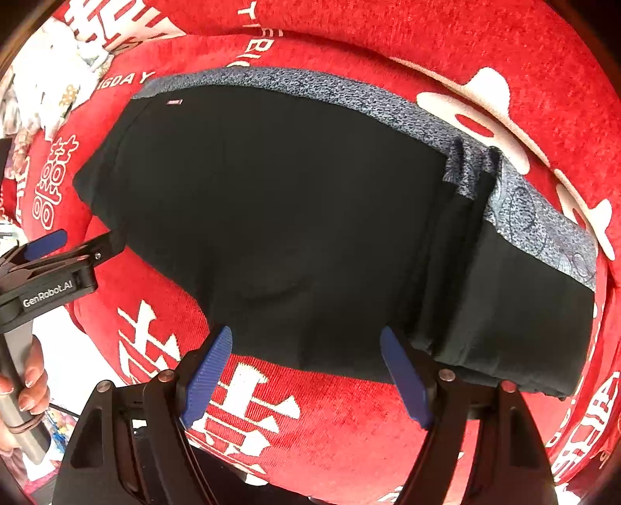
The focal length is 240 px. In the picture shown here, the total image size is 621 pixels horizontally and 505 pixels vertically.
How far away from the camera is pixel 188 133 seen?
0.508 ft

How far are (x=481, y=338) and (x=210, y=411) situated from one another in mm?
221

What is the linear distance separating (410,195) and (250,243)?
0.346ft

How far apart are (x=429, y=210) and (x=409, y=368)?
0.101 meters

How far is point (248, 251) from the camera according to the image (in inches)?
5.77

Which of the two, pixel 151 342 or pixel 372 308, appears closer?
pixel 372 308

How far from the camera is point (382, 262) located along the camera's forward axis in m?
0.137

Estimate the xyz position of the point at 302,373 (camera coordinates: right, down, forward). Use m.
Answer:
(-0.001, 0.078, 0.159)

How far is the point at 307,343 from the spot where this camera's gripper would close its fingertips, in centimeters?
1.6

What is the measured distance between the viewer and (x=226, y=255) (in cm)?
14.8

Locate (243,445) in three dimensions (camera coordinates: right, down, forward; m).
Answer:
(-0.057, 0.171, 0.172)

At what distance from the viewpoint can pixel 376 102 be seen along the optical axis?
13.6 cm

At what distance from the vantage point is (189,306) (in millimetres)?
171

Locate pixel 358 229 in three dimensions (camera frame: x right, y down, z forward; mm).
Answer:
(33, -21, 140)

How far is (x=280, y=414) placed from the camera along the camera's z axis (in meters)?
0.162

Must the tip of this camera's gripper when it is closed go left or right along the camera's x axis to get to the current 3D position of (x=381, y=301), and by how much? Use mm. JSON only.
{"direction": "right", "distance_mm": 45}

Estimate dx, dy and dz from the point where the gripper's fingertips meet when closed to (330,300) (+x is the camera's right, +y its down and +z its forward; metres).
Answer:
(0.014, -0.015, 0.011)

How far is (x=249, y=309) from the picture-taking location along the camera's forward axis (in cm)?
14.4

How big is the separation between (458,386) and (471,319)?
0.219ft

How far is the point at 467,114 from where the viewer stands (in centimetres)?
15.7

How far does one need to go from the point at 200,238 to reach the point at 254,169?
0.059 m

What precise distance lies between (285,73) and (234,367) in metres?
0.230

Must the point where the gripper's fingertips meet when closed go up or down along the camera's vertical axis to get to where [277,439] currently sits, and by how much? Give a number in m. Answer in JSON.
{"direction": "down", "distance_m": 0.114}
